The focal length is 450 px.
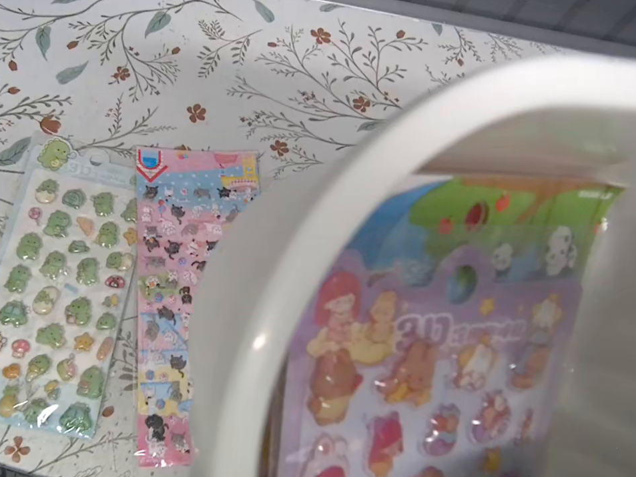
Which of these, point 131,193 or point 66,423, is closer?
point 66,423

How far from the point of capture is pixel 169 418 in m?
0.266

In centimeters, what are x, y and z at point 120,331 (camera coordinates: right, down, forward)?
(-13.3, 5.8, 27.9)

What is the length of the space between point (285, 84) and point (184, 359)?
0.241 meters

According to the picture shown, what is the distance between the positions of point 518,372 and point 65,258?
0.902 ft

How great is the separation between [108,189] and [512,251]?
283 millimetres

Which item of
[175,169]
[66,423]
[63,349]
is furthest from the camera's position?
[175,169]

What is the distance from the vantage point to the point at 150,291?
0.295 metres

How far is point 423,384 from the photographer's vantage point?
0.378 feet

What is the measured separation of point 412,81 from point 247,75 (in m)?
0.153

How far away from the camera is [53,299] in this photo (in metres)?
0.271

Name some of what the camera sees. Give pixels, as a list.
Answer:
- box (267,280)

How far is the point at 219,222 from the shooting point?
0.336m

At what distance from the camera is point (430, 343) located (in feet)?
0.376

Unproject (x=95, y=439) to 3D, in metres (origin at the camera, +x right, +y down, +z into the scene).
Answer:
(-0.138, 0.117, 0.247)

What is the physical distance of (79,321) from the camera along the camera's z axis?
270mm

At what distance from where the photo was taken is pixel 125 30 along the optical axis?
382 mm
